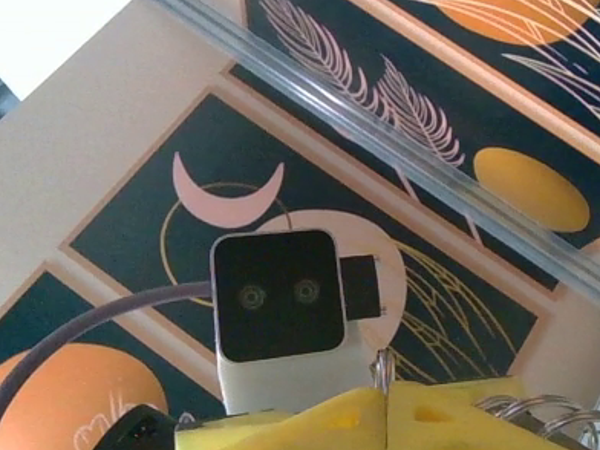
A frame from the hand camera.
camera to pixel (130, 150) distance pls
Answer in millimetres.
about 929mm
camera to pixel (22, 213) distance pls
Answer in millimetres.
about 899mm
camera to pixel (52, 195) distance pls
Answer in millimetres.
about 907mm
camera to pixel (95, 71) distance pls
Answer in millimetres.
about 964mm
camera to pixel (104, 167) distance pls
Answer in millimetres.
about 921mm
camera to pixel (511, 325) distance pls
Answer in millimetres.
about 860mm
What's the depth to pixel (0, 219), in millimetres?
about 895mm
